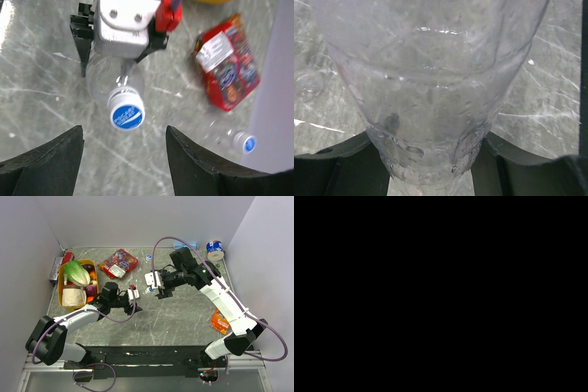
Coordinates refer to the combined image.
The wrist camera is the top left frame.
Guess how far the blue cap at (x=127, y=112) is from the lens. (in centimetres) 16.6cm
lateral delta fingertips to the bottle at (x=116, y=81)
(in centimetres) 1.0cm left
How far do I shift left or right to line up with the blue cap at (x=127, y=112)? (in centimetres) 0.2cm right
